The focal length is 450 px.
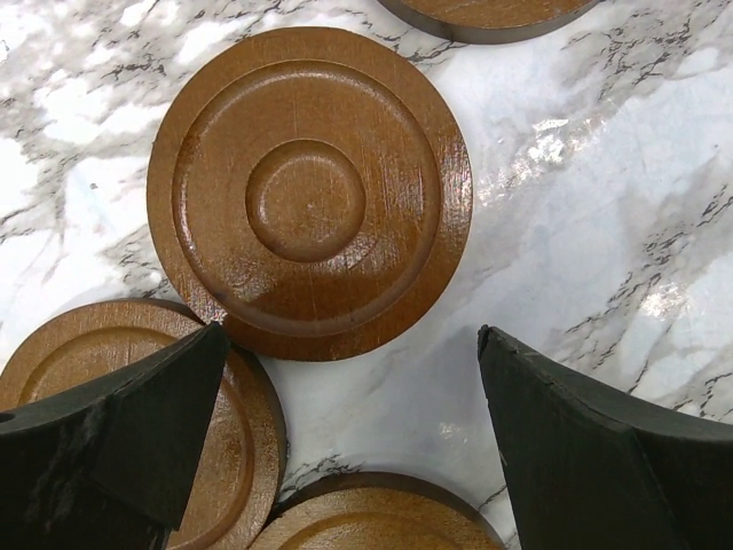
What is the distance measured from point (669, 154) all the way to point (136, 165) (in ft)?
0.61

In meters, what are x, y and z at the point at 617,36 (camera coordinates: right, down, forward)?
(0.082, -0.081, 0.147)

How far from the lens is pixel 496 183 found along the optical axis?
154 mm

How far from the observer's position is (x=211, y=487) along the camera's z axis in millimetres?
162

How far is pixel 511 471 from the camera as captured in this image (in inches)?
4.64

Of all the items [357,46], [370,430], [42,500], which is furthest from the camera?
[370,430]

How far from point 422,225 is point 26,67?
0.506 ft

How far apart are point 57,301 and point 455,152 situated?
156mm

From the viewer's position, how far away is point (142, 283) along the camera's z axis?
0.545 ft

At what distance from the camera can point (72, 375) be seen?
163mm

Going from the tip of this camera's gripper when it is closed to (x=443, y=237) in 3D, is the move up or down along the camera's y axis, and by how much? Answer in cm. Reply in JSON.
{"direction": "up", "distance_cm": 3.3}

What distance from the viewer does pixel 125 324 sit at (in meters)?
0.16

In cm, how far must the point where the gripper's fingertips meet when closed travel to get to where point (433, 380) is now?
3.7

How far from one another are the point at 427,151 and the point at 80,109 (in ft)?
0.42

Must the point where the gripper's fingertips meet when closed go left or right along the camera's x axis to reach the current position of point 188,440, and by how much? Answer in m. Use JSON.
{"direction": "left", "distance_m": 0.042}

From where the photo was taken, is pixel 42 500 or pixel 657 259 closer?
pixel 42 500

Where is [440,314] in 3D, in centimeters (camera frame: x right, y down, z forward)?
(2.5, 1.2, 16.0)

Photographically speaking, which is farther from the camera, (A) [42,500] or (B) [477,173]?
(B) [477,173]

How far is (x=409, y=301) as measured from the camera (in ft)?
0.49

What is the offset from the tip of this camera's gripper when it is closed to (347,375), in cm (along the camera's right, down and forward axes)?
(-0.2, 1.6, 1.5)

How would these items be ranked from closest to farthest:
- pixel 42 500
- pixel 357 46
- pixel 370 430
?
pixel 42 500 → pixel 357 46 → pixel 370 430

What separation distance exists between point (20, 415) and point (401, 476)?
12.4cm

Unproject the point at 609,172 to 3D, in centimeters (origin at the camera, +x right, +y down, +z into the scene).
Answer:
(8.2, -3.7, 15.1)

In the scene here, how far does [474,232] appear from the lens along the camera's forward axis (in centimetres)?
15.6

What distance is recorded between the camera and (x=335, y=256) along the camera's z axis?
150 millimetres

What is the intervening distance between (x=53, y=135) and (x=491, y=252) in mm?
165

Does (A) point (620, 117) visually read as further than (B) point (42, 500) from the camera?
Yes
